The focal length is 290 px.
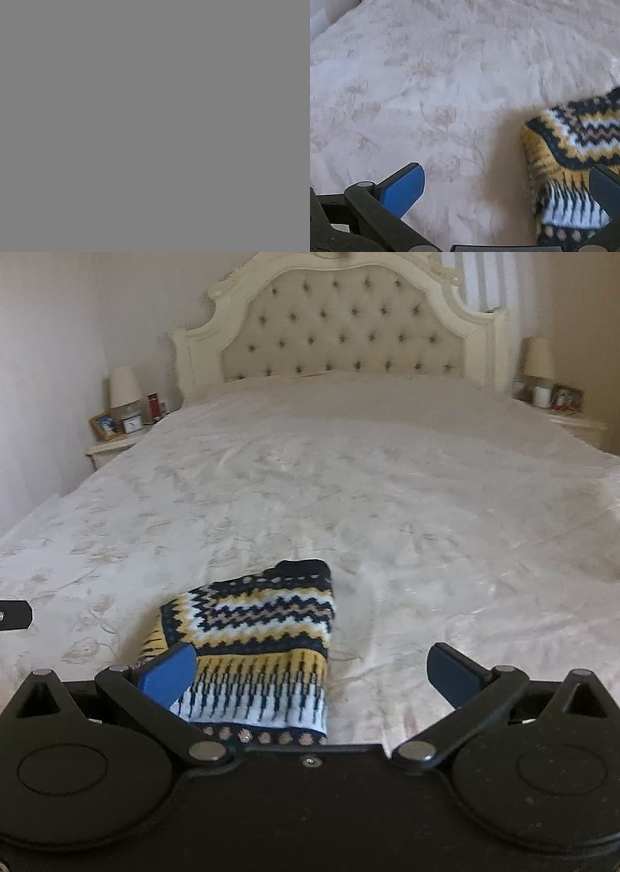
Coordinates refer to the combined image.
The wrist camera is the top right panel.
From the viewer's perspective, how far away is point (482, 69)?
1.725ft

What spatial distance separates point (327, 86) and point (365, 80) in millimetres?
85

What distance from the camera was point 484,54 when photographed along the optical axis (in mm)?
554

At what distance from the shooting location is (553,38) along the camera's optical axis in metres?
0.566

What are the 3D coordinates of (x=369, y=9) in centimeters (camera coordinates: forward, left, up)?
(79.1, 30.1, 34.4)

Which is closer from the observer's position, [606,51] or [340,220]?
[340,220]

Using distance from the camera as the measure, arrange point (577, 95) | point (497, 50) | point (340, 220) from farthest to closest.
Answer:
point (497, 50) > point (577, 95) > point (340, 220)

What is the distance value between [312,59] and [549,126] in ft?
1.824

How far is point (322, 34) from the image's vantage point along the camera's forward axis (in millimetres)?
706

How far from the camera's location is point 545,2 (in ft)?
2.263

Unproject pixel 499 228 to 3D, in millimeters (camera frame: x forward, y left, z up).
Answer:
(322, -37, -120)

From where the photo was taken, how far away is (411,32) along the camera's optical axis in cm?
65.1

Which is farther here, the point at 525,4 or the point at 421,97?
the point at 525,4

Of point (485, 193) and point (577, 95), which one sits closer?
point (485, 193)

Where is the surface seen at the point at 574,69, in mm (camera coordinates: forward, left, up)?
(494, -200, 104)

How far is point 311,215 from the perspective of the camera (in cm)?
7.6

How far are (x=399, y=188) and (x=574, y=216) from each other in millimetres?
229

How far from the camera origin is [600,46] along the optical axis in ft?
1.728

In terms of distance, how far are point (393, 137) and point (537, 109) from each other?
9.01 inches

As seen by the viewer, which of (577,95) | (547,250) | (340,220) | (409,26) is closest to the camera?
(547,250)

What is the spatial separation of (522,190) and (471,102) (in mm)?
180

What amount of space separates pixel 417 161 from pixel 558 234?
21.3cm

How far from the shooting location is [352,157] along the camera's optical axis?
1.316ft
